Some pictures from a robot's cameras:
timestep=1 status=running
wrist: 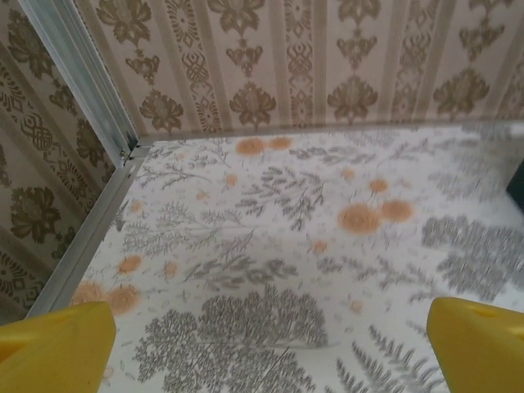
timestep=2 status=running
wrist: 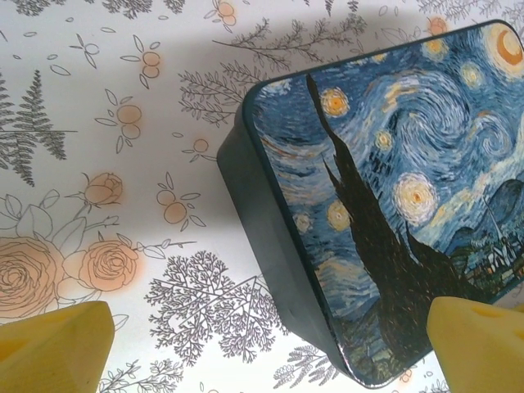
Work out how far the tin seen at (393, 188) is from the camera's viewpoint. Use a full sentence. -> Looking through the camera, the tin seen at (393, 188) is about 13.6 centimeters away.
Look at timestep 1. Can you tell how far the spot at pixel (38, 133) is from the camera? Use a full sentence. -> The camera is separated from the spot at pixel (38, 133) by 37.6 centimeters.
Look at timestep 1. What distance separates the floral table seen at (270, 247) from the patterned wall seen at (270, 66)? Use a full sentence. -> The distance separating the floral table seen at (270, 247) and the patterned wall seen at (270, 66) is roughly 24.8 centimeters.
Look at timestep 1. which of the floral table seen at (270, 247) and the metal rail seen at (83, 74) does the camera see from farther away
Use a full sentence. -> Of the floral table seen at (270, 247) and the metal rail seen at (83, 74), the one sitting further away is the metal rail.
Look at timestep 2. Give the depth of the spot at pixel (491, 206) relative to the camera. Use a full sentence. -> The camera sees the spot at pixel (491, 206) at a depth of 15.3 centimeters.
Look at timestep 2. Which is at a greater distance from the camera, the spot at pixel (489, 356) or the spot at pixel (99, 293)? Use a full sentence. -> Of the spot at pixel (489, 356) and the spot at pixel (99, 293), the camera is farther from the spot at pixel (99, 293).
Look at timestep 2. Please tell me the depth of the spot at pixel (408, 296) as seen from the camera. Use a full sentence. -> From the lens, the spot at pixel (408, 296) is about 13.1 centimeters away.
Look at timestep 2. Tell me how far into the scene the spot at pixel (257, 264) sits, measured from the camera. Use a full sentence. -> The spot at pixel (257, 264) appears at a camera distance of 19.0 centimeters.
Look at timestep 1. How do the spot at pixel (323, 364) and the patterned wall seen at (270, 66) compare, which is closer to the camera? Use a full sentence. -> Between the spot at pixel (323, 364) and the patterned wall seen at (270, 66), the lens is nearest to the spot at pixel (323, 364).
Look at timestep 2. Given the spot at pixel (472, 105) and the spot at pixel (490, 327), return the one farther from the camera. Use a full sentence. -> Ranking the spot at pixel (472, 105) and the spot at pixel (490, 327) by depth, the farther comes out as the spot at pixel (472, 105).
